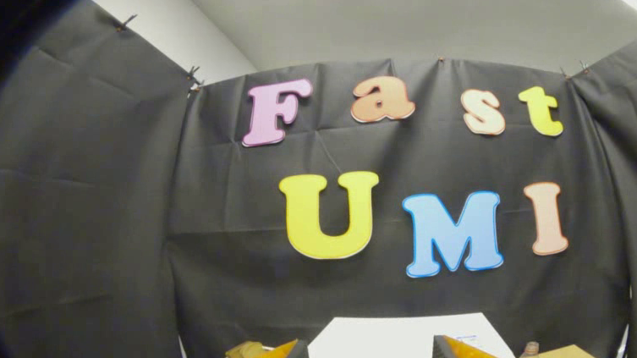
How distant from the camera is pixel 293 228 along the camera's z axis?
901 millimetres

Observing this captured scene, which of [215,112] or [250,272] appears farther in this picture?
[215,112]

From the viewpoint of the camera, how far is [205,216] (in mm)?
965

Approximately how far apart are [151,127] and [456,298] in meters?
1.395

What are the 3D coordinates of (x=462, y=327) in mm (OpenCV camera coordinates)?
(331, 394, 481)

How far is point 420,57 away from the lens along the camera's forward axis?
1.143m

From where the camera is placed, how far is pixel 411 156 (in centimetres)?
93.0

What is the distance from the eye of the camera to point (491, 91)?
0.972 meters

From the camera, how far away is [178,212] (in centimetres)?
98.4

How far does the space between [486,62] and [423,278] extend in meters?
1.203

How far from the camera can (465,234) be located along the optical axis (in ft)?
2.567

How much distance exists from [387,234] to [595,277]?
0.882 m

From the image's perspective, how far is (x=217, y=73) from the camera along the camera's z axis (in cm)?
238.5

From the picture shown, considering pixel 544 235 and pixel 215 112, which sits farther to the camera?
pixel 215 112

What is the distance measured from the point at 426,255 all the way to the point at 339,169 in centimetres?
45.2

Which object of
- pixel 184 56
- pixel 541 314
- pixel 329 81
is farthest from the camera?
pixel 184 56

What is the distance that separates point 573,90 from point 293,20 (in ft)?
8.209

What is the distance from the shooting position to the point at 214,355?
2.636 ft

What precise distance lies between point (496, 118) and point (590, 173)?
503mm

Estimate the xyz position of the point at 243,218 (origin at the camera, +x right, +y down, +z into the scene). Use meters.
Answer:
(-0.276, 0.154, 0.945)

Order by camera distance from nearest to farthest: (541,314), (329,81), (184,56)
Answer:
(541,314) < (329,81) < (184,56)

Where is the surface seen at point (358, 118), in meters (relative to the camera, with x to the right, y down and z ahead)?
(0.148, -0.273, 1.041)

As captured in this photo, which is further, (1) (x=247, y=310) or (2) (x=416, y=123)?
(2) (x=416, y=123)
